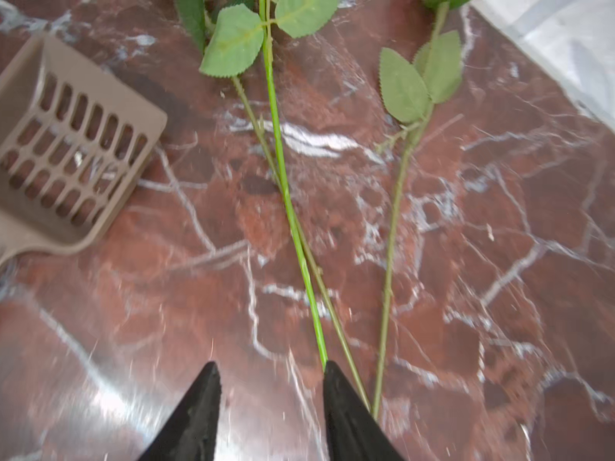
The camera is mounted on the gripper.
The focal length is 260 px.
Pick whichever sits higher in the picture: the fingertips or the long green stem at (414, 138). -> The long green stem at (414, 138).
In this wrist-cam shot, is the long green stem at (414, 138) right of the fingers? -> Yes.
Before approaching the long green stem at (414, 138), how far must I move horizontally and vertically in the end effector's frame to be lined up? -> 12.2cm to the right, 5.5cm up.
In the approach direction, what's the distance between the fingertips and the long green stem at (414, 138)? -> 16.1cm.
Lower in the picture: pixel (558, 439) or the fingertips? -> Pixel (558, 439).
